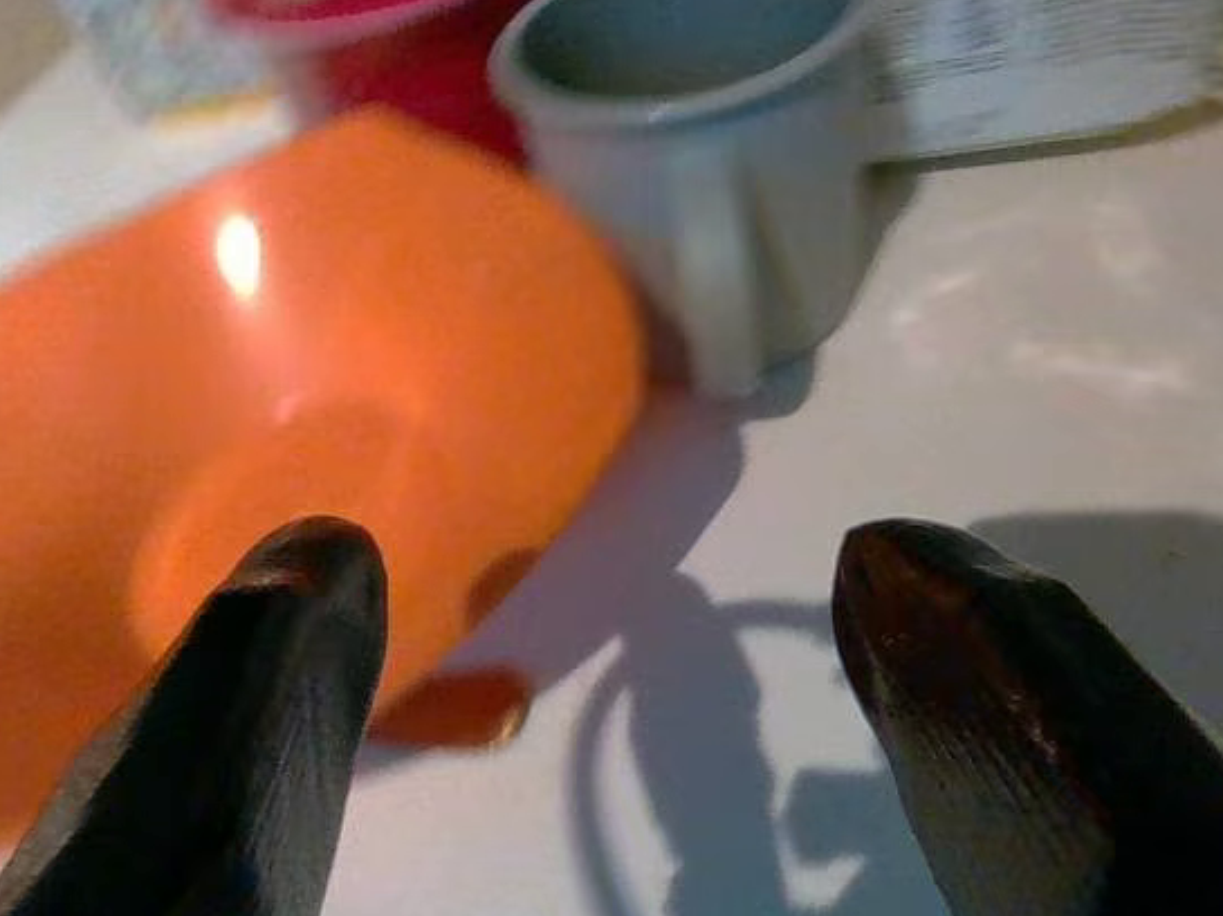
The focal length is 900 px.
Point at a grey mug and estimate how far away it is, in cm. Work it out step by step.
Pixel: (710, 106)
Edge pixels: (602, 228), (867, 32)
Apparent size = √((867 − 602)² + (228 − 32)²) = 330 px
Physical size ≈ 6.7 cm
Depth = focal length × physical size ÷ apparent size = 900 × 6.7 ÷ 330 = 18.3 cm
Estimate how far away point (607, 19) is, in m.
0.22
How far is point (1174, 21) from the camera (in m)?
0.21
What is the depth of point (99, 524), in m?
0.24
